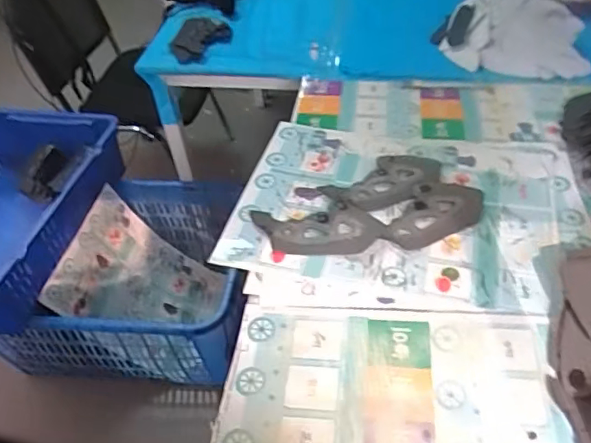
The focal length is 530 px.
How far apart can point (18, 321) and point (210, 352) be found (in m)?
0.461

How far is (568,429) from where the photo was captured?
0.635m

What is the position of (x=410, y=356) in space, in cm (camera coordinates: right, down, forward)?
(15.7, 18.4, 72.0)

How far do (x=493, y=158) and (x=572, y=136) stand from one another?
17.5 centimetres

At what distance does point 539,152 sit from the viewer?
3.350ft

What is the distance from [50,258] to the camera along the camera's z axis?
1.392 metres

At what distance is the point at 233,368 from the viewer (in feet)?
2.422

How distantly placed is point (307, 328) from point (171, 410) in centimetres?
96.3

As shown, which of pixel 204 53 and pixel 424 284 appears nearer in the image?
pixel 424 284

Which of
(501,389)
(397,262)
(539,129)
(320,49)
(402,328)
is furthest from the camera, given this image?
(320,49)

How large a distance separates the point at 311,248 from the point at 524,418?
0.400m

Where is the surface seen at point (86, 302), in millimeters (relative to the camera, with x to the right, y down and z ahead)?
(-561, 218, 1480)

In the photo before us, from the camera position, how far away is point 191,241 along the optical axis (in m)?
1.814

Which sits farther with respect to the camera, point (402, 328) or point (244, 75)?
point (244, 75)

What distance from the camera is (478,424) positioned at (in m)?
0.649

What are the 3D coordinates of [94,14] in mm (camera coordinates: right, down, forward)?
(-814, -844, 2227)

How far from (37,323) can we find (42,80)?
3.311 ft

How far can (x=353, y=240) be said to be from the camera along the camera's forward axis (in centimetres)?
87.7

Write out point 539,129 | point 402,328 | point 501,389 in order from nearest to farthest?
point 501,389 < point 402,328 < point 539,129

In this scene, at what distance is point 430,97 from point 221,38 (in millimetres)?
595

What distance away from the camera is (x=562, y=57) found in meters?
1.312

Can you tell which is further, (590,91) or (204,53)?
(204,53)

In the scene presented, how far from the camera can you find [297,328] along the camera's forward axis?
764 millimetres
